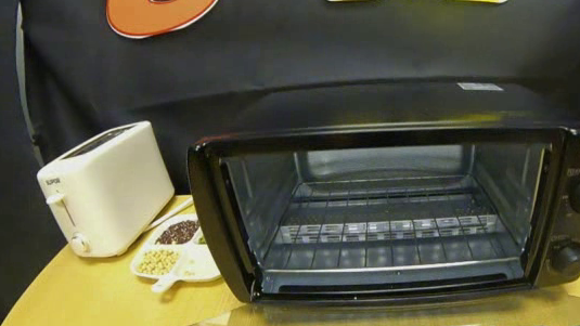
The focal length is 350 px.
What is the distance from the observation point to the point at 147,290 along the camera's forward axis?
0.366 m

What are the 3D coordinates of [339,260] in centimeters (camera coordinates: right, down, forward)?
(4.3, 10.1, 30.5)

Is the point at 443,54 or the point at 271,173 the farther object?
the point at 443,54

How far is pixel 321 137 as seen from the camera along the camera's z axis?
21.7 centimetres

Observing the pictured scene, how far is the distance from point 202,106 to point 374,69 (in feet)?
0.985

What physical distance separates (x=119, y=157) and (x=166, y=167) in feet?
0.585

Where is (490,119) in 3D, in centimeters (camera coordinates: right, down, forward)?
(13.0, -3.6, 20.0)

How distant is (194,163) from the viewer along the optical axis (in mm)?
242

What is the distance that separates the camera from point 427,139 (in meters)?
0.203

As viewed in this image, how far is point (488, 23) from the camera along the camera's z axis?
47.0 centimetres

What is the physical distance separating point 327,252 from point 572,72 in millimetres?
571

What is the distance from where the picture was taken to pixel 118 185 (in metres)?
0.447

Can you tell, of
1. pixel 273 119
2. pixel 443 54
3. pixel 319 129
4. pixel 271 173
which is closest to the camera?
pixel 319 129

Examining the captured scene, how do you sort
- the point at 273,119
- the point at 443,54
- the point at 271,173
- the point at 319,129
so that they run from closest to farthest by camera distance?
1. the point at 319,129
2. the point at 273,119
3. the point at 271,173
4. the point at 443,54

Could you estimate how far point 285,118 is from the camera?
266 mm

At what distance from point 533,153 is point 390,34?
0.375 meters

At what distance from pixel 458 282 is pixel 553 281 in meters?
0.091

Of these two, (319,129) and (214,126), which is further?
(214,126)

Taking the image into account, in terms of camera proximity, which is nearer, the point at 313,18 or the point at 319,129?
the point at 319,129

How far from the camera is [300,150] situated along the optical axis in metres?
0.224

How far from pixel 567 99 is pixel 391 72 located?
33.9cm

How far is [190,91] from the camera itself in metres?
0.590

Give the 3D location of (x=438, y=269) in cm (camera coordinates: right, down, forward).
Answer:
(12.5, 10.6, 26.7)
